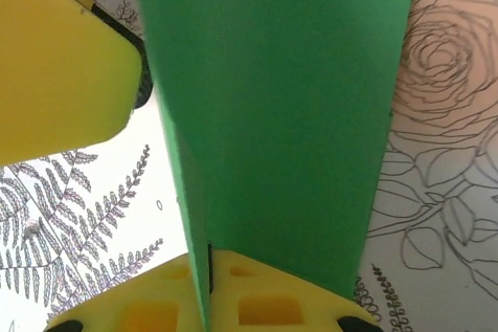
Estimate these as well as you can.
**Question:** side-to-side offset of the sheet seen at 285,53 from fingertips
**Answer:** 2.0 centimetres right

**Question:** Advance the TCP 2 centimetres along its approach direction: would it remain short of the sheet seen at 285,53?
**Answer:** Yes

